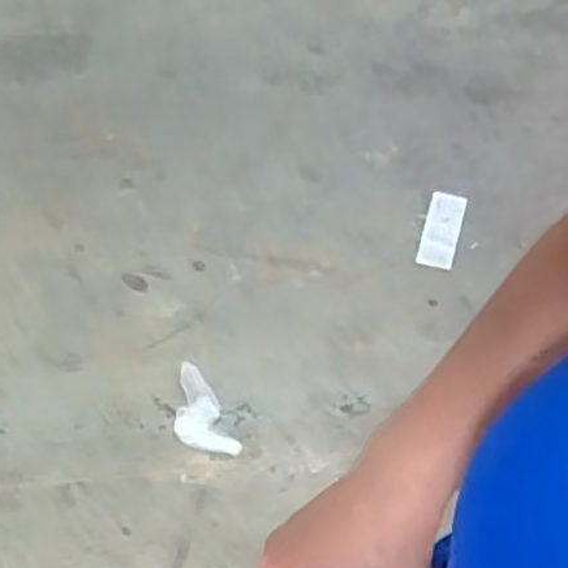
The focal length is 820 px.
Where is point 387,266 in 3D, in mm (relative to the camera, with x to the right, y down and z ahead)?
(214, -31, 1780)

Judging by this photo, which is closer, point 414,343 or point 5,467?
point 5,467

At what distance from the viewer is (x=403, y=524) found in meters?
0.367

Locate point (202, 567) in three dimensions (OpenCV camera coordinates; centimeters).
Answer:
(-13.2, 46.5, 130.1)

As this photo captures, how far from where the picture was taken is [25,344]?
151.7 cm

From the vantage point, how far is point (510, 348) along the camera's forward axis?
402 mm

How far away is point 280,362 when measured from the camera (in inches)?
61.42

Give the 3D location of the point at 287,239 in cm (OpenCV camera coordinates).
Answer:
(0.5, -9.0, 178.0)

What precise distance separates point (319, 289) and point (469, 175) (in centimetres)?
47.9

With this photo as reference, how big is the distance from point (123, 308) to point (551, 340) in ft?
4.201

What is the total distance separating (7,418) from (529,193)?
52.68 inches

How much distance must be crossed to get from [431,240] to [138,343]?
65.2cm

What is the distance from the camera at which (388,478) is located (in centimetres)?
38.0

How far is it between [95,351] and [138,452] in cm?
22.5

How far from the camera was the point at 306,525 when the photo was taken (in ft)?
1.275

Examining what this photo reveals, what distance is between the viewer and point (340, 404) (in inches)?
59.47

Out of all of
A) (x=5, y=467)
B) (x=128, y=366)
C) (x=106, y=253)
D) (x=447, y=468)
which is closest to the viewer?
(x=447, y=468)

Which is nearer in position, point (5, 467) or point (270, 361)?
point (5, 467)

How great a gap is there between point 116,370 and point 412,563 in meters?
1.211

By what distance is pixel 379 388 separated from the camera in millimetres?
1541

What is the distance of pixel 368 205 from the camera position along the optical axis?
6.173 feet

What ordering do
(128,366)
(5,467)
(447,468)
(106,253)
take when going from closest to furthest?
1. (447,468)
2. (5,467)
3. (128,366)
4. (106,253)

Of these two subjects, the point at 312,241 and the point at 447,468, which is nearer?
the point at 447,468
